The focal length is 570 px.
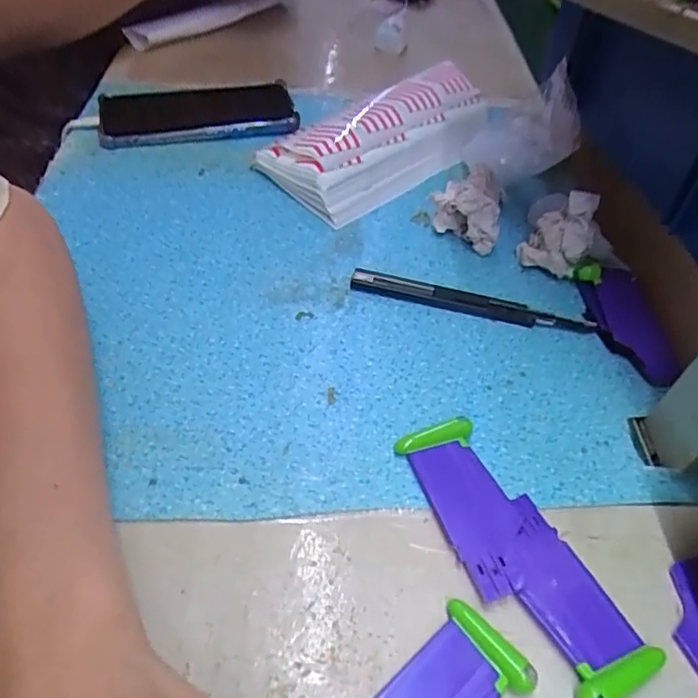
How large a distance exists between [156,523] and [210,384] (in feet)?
0.276

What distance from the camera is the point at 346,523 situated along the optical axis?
28.1cm

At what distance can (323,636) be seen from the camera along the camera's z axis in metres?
0.249

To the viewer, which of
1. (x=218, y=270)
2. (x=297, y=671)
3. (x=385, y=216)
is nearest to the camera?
(x=297, y=671)

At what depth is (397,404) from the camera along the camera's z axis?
32.9 cm

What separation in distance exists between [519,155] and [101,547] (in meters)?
0.398

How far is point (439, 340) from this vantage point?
364mm

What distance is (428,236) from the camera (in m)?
0.428

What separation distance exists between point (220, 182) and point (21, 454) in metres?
0.277

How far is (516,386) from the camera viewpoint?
13.56 inches

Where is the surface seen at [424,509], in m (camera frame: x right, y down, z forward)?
(0.038, 0.081, 0.288)

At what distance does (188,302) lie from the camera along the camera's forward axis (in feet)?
1.208

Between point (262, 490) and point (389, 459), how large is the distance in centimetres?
6.8

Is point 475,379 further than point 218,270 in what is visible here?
No

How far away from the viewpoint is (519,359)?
35.6cm

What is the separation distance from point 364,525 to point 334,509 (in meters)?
0.017

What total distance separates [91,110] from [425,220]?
0.302 meters

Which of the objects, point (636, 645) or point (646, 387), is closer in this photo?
point (636, 645)

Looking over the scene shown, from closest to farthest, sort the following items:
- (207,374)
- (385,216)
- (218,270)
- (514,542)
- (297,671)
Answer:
(297,671) → (514,542) → (207,374) → (218,270) → (385,216)

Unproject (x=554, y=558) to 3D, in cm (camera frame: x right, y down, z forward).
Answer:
(9.7, 10.0, 27.3)

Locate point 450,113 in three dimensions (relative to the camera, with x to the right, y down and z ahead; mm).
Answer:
(90, -208, 506)

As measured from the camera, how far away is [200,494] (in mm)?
284
